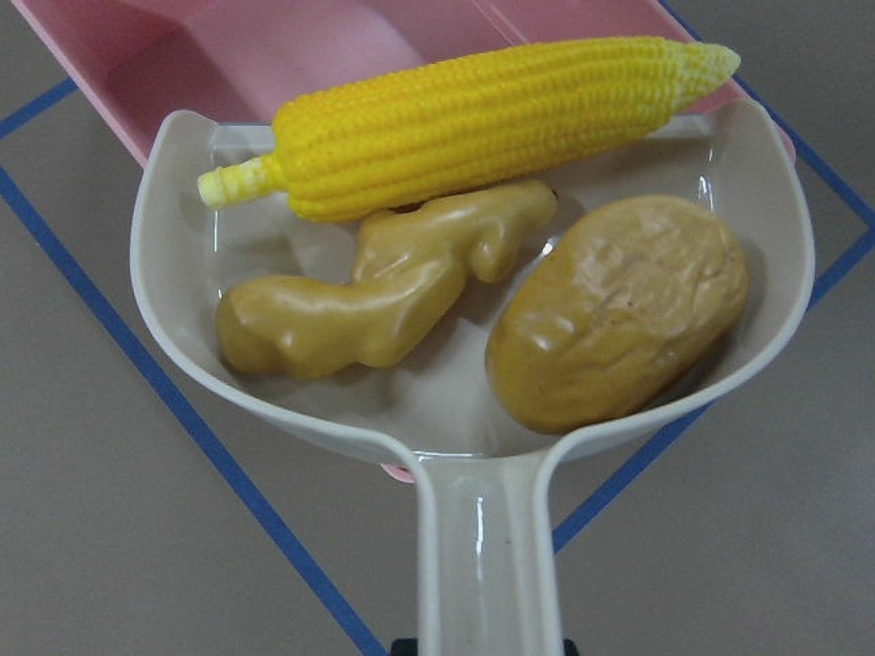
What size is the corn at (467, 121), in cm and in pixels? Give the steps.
Actual size ≈ 19.1 cm
Edge pixels: (200, 190), (733, 53)
Apparent size = √((733 - 200)² + (190 - 53)²) = 550 px
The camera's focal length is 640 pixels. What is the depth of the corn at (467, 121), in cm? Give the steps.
Distance = focal length · actual size / apparent size = 640 · 19.1 / 550 = 22.2 cm
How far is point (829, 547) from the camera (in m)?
0.36
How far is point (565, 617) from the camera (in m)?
0.34
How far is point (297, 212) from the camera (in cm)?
21.5
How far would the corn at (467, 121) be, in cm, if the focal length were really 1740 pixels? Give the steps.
Distance = focal length · actual size / apparent size = 1740 · 19.1 / 550 = 60.4 cm
